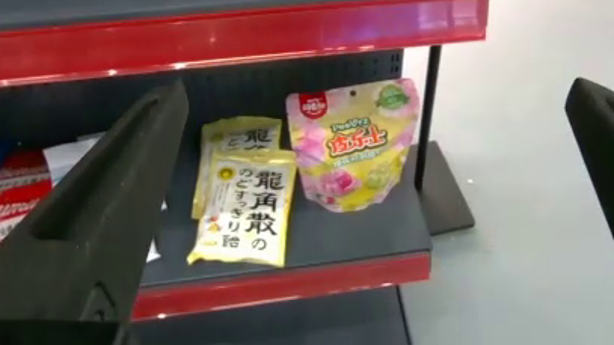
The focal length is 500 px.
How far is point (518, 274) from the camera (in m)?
1.282
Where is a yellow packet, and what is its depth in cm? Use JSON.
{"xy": [242, 228], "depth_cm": 70.6}
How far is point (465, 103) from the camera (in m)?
1.670
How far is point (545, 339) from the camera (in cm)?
118.0
